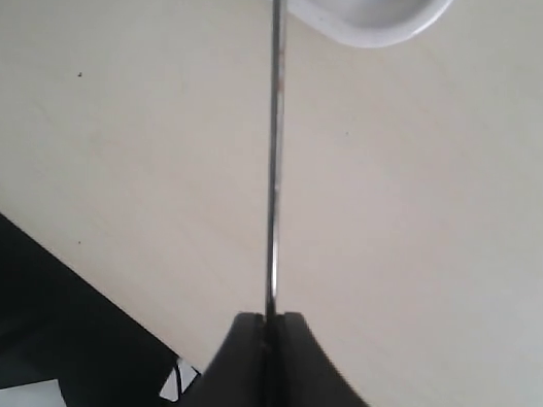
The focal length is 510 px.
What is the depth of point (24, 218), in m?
0.257
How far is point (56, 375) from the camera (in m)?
0.382
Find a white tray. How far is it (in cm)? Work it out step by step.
Position in the image: (358, 13)
Edge pixels: (295, 14), (440, 14)
Span in pixels = 440 - 295 = 145 px
Physical span ~ 5.2 cm
Depth = focal length * physical span / span in pixels = 510 * 5.2 / 145 = 18.3 cm
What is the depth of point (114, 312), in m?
0.268
